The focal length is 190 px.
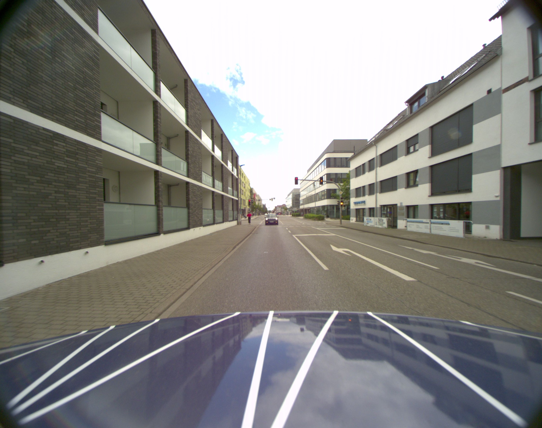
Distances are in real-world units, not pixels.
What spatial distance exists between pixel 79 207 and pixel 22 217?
1.09 m

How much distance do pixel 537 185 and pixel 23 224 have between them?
1829 centimetres

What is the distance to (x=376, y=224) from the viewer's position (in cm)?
1841

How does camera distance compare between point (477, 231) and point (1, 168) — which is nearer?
point (1, 168)

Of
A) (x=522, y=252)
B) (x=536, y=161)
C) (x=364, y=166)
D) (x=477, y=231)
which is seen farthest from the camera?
(x=364, y=166)

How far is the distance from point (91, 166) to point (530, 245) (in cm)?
1605

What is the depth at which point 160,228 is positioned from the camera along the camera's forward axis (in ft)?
26.4

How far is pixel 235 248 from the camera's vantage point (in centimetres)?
929

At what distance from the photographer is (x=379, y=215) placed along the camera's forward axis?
20.2 m

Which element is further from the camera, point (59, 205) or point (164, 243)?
point (164, 243)

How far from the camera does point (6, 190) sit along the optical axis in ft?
11.2

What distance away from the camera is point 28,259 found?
371cm

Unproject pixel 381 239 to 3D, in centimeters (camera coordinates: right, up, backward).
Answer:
(678, -142, -1182)

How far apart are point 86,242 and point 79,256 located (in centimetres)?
38

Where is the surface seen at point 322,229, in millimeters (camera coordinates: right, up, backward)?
(4824, -1297, -18017)

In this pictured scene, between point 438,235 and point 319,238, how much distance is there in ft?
23.7

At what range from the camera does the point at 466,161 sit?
11.1 metres

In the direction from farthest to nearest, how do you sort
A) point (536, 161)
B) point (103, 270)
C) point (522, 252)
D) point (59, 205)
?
point (536, 161) → point (522, 252) → point (103, 270) → point (59, 205)

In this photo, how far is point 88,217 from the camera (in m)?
4.91

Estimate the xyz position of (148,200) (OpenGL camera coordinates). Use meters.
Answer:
(-5.15, 0.65, -7.93)

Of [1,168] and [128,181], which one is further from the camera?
[128,181]

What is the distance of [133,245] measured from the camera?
21.3 ft

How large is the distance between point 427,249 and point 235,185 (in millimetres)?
22225
